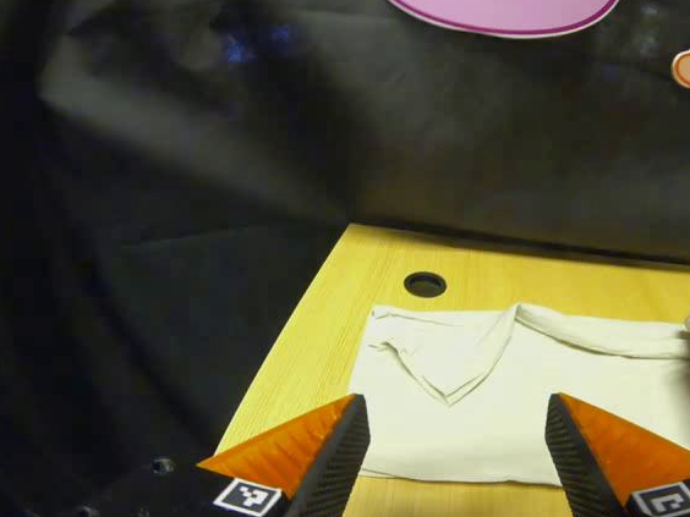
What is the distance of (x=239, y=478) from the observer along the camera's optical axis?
3.72 inches

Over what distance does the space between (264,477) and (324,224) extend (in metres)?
0.509

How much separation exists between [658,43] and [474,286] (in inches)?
16.47

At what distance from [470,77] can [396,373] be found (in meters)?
0.369

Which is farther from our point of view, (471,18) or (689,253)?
(689,253)

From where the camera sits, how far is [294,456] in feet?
0.360

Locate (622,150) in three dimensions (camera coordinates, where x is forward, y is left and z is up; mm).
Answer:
(379, -337, 154)

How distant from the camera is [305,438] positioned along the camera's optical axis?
122 millimetres

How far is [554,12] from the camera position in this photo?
0.969 feet

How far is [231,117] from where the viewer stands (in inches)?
18.69

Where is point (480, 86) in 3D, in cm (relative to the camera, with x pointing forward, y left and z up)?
(38.6, -14.3, 22.4)

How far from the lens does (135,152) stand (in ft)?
1.532

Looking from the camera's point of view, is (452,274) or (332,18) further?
(452,274)

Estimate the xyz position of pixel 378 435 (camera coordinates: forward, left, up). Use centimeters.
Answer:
(29.9, -1.8, -16.8)

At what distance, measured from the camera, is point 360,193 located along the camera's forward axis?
54.4cm

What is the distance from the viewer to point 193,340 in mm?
591

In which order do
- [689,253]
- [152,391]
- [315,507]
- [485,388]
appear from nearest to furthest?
1. [315,507]
2. [485,388]
3. [689,253]
4. [152,391]

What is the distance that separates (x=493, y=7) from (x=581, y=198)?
305 mm

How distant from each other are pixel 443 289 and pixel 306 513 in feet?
1.334

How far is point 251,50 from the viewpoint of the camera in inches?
16.42

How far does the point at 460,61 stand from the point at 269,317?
48.8 centimetres

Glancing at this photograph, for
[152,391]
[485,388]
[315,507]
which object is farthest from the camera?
[152,391]

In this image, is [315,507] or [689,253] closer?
[315,507]
